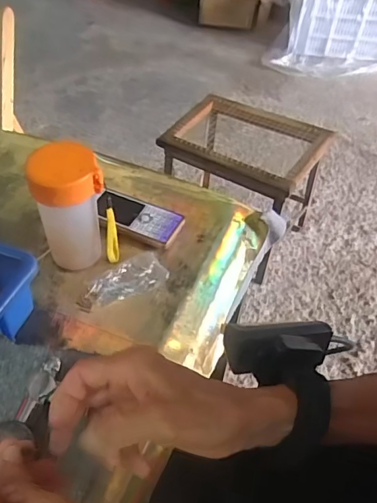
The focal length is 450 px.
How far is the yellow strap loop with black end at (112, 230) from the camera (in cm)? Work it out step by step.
Edge pixels: (108, 197), (114, 263)
True span parallel to the image plane ~ 7.3 cm
Span in pixels = sqrt((114 - 108)**2 + (263 - 197)**2) = 66 px
Depth = focal length * true span / span in pixels = 450 * 7.3 / 66 = 49.8 cm
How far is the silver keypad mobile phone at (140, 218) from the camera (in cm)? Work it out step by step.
Edge pixels: (97, 203), (178, 231)
True span parallel to the image plane ~ 10.8 cm
Span in pixels = sqrt((178 - 97)**2 + (231 - 203)**2) = 86 px
Depth = focal length * true span / span in pixels = 450 * 10.8 / 86 = 56.5 cm
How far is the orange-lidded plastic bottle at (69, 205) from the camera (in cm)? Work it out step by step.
Edge pixels: (50, 142), (91, 266)
True span parallel to the image plane ~ 14.0 cm
Span in pixels = sqrt((91 - 50)**2 + (266 - 142)**2) = 131 px
Depth = focal length * true span / span in pixels = 450 * 14.0 / 131 = 48.1 cm
